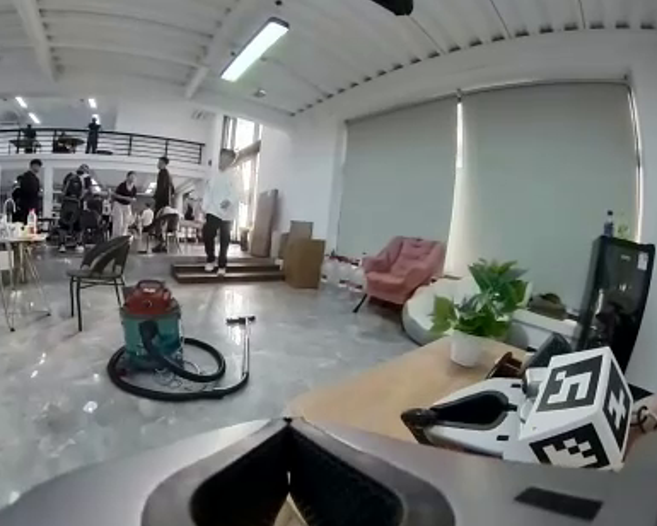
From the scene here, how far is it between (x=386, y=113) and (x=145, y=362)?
3.81m

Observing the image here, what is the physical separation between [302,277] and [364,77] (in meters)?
2.81

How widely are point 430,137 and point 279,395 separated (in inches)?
122.81

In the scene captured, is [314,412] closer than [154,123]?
Yes

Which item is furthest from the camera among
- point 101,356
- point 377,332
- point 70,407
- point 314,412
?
point 377,332

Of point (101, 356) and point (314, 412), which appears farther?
point (101, 356)

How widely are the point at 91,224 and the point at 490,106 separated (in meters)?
6.15

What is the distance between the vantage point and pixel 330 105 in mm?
3666

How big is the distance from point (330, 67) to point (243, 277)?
3027 millimetres

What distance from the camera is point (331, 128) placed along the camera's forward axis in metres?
3.77

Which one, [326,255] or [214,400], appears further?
[326,255]

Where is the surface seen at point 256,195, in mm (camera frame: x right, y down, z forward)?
(-1416, -1391, 5064)

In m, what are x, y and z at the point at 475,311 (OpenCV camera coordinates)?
(0.392, 0.120, 0.651)

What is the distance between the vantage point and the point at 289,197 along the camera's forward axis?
4.53 metres

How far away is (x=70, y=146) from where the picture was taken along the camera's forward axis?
3.56m

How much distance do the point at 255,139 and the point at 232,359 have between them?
16.360 feet

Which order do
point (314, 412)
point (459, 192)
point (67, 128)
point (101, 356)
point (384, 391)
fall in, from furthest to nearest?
point (67, 128) → point (459, 192) → point (101, 356) → point (384, 391) → point (314, 412)

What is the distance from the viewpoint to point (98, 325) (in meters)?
1.40

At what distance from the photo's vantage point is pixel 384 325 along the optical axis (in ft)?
8.06

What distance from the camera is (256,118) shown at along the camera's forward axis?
3.88 meters

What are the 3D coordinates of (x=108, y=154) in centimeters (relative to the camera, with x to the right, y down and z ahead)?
(-404.9, -222.8, 372.5)

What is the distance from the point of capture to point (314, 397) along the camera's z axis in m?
0.46

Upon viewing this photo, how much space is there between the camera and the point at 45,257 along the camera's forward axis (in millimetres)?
2246
